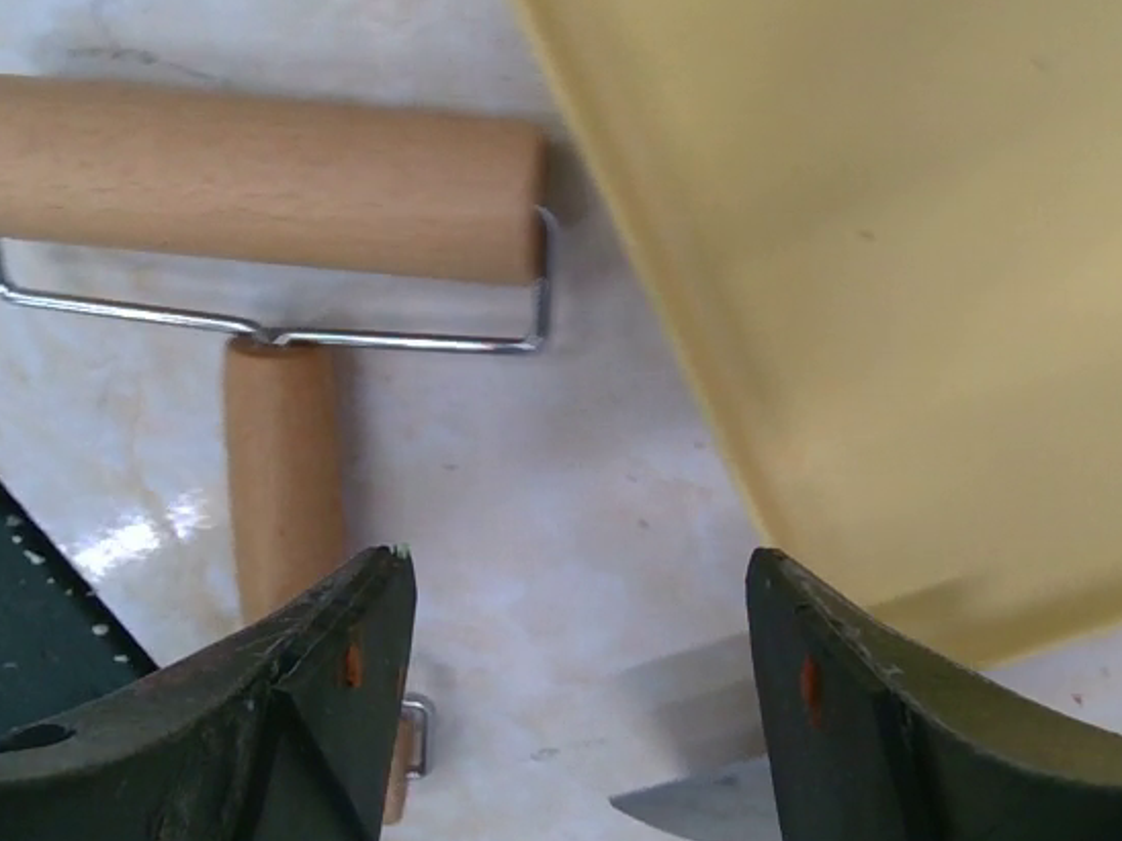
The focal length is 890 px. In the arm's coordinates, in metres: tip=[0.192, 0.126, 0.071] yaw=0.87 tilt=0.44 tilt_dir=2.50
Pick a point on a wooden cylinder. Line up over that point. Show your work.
Wooden cylinder: pixel (99, 164)
Spot straight below the gripper: (585, 426)
Gap right in the image ≈ -0.086 m
Gap up in the image ≈ 0.061 m
Image right, in the arm's axes = (cos(yaw), sin(yaw)) = (cos(0.87), sin(0.87)) = (0.645, 0.764)
Image up, in the arm's axes = (-sin(yaw), cos(yaw)) = (-0.764, 0.645)
Move = gap right × image right + gap up × image up = -0.086 × (0.645, 0.764) + 0.061 × (-0.764, 0.645) = (-0.102, -0.026) m
Goal = tip + move = (0.192, 0.126) + (-0.102, -0.026) = (0.090, 0.100) m
Length of the move = √((-0.102)² + (-0.026)²) = 0.105 m
Lined up before the move (within 0.02 m)? 0.105 ≥ 0.02, so no
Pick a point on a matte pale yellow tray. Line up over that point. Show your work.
Matte pale yellow tray: pixel (1039, 195)
Spot straight below the gripper: (585, 426)
Gap right in the image ≈ 0.090 m
Gap up in the image ≈ 0.054 m
Image right, in the arm's axes = (cos(yaw), sin(yaw)) = (cos(0.87), sin(0.87)) = (0.645, 0.764)
Image up, in the arm's axes = (-sin(yaw), cos(yaw)) = (-0.764, 0.645)
Move = gap right × image right + gap up × image up = 0.090 × (0.645, 0.764) + 0.054 × (-0.764, 0.645) = (0.017, 0.104) m
Goal = tip + move = (0.192, 0.126) + (0.017, 0.104) = (0.209, 0.230) m
Length of the move = √(0.017² + 0.104²) = 0.105 m
Lined up before the move (within 0.02 m)? 0.105 ≥ 0.02, so no
